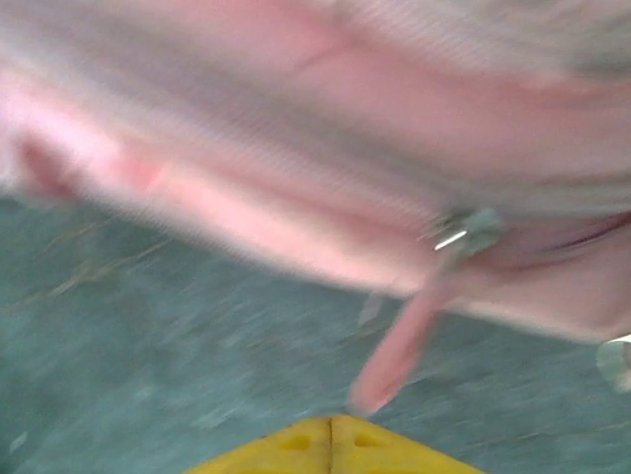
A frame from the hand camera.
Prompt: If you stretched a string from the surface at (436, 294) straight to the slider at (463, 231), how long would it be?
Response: 23 millimetres

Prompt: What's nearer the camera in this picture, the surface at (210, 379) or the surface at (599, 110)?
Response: the surface at (599, 110)

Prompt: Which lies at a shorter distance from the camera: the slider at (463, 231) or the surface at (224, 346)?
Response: the slider at (463, 231)

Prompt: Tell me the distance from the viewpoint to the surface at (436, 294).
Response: 163 millimetres

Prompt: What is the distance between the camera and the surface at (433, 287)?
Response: 163 millimetres

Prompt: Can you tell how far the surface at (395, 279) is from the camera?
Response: 166 millimetres

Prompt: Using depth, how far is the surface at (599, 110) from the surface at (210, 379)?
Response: 162 millimetres

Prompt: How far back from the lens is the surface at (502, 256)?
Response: 162 millimetres

